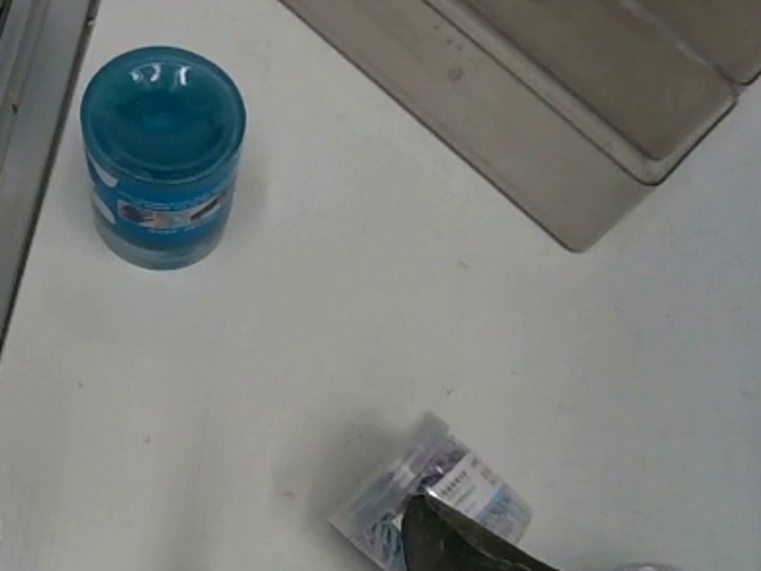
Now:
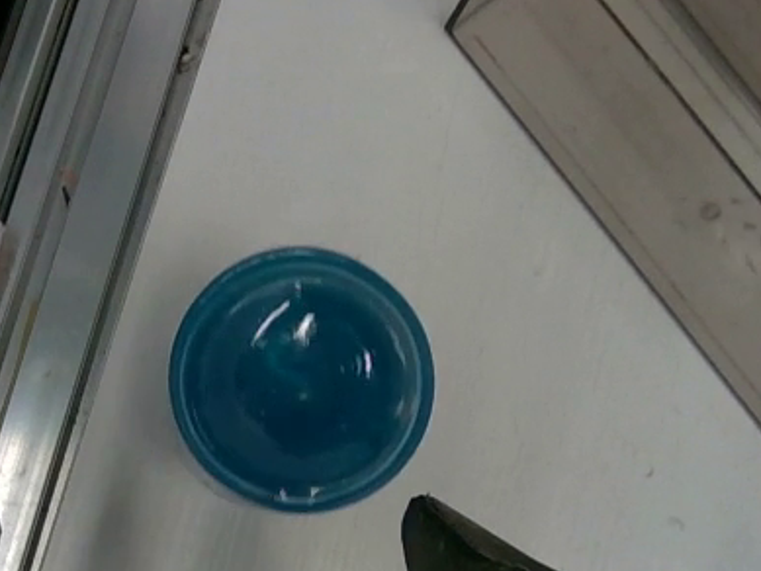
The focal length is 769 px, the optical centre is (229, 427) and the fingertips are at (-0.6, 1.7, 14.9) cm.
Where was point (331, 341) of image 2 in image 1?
[191, 89]
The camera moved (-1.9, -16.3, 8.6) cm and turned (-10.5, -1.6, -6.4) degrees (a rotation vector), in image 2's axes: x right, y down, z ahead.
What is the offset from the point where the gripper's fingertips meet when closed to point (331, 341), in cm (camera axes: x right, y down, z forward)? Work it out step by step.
In image 1: (191, 89)
Lens distortion: small
Corrected for the turn = (191, 89) rotated by (10.5, 1.6, 6.4) degrees = (260, -97)
Parallax in y = -97 − 341 = -438 px
Pixels from centre = -97 − 427 = -524 px
Depth = (focal length × move down − pixels from centre × move ahead) ÷ parallax = (769 × (-16.3) − (-524) × 8.6) ÷ (-438) = (-12534.7 − (-4506.4)) ÷ (-438) = -8028.3 ÷ (-438) = 18.3 cm
Right of the camera = (x − centre x) × depth ÷ focal length = (331 − 229) × 18.3 ÷ 769 = 2.4 cm
Down from the camera = (y − centre y) × depth ÷ focal length = (341 − 427) × 18.3 ÷ 769 = -2.0 cm
Offset = (right, down, depth) − fingertips = (2.4, -2.0, 18.3) − (-0.6, 1.7, 14.9) = (3.0, -3.7, 3.4) cm
Between the fingers? no
